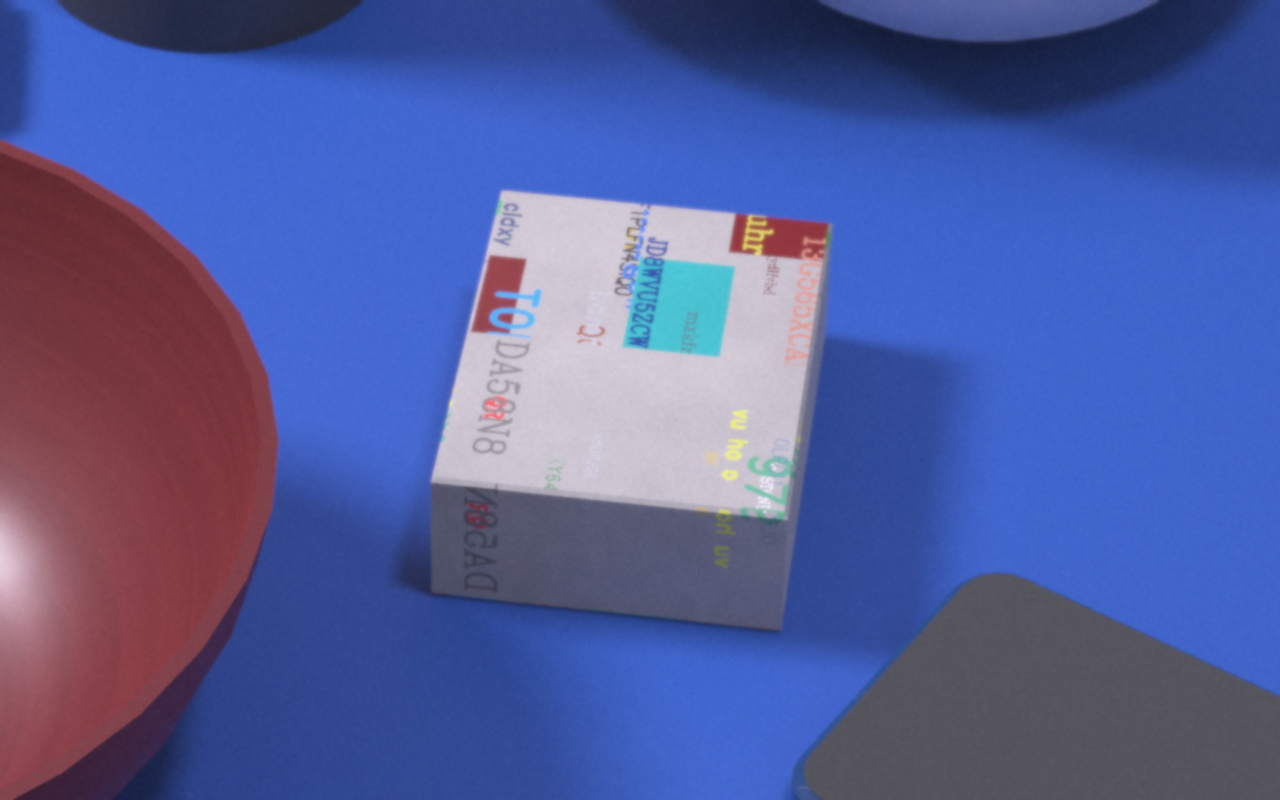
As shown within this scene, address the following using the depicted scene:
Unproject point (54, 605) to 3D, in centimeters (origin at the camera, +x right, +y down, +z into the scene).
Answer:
(-10.5, 3.7, 79.3)

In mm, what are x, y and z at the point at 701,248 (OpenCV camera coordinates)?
(12, -29, 845)

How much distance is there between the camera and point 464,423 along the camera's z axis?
80.5 cm

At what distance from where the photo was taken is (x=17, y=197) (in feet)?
2.645

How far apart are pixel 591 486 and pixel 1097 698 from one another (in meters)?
0.098

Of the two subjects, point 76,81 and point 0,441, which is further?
point 76,81

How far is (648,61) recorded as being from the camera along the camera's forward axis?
3.074 ft

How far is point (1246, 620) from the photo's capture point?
2.670 ft

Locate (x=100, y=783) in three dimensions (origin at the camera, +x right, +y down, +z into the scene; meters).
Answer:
(-0.086, 0.061, 0.703)

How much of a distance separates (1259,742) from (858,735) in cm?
7.1

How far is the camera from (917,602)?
2.675 ft

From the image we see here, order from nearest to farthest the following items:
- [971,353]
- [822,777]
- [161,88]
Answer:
1. [822,777]
2. [971,353]
3. [161,88]

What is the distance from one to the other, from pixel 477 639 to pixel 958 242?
15.0 cm

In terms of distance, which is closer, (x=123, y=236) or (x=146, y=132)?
(x=123, y=236)

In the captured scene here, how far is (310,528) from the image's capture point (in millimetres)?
826

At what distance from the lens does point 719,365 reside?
0.819 m

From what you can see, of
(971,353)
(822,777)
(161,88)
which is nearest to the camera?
(822,777)

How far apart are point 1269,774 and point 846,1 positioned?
21.5 centimetres

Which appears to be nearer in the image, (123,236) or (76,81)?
(123,236)

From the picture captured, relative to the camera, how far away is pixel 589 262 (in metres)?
0.841

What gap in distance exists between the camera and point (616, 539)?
0.798 metres

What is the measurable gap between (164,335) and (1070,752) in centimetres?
17.7

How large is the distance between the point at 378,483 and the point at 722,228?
0.082 meters
